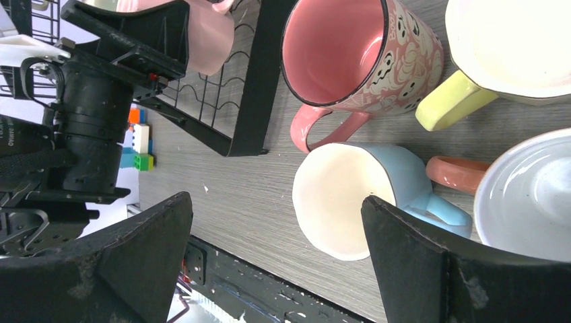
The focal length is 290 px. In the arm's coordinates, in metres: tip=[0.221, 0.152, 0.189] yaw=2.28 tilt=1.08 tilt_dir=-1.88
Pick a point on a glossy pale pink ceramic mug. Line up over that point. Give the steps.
Glossy pale pink ceramic mug: at (211, 20)
Where the gripper would land: (368, 186)
Gap right in the picture ≈ -0.184 m
Gap up in the picture ≈ 0.176 m
Picture right, in the arm's axes = (cos(yaw), sin(yaw)) = (cos(2.28), sin(2.28)) = (-0.651, 0.759)
Picture up, in the arm's axes = (-sin(yaw), cos(yaw)) = (-0.759, -0.651)
Move = gap right × picture right + gap up × picture up = -0.184 × (-0.651, 0.759) + 0.176 × (-0.759, -0.651) = (-0.014, -0.254) m
New position = tip + move = (0.221, 0.152) + (-0.014, -0.254) = (0.207, -0.102) m
Length of the move = √((-0.014)² + (-0.254)²) = 0.254 m
Lined up before the move (within 0.02 m)? 0.254 ≥ 0.02, so no
